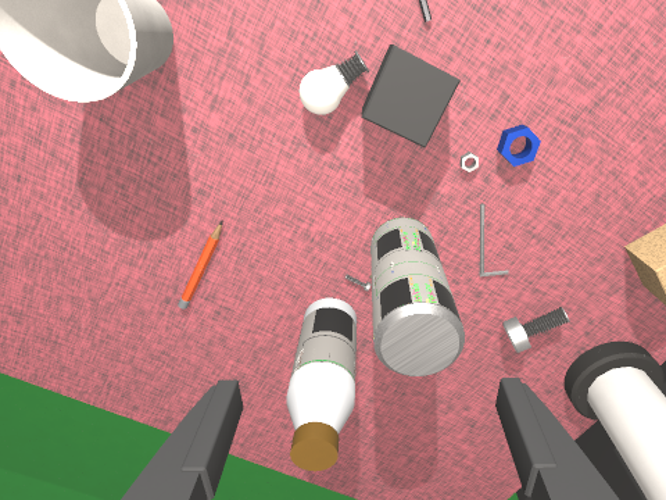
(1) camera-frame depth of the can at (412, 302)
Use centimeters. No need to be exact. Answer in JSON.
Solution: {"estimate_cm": 23}
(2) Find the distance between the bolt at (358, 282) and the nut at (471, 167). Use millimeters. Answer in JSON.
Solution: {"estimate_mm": 136}
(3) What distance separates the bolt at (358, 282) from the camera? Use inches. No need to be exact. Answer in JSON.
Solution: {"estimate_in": 15}
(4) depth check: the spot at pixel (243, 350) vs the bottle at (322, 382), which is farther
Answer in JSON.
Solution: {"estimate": "spot at pixel (243, 350)"}
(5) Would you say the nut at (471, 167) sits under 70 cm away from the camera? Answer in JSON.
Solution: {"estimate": true}
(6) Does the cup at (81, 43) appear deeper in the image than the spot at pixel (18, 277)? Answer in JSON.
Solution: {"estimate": false}
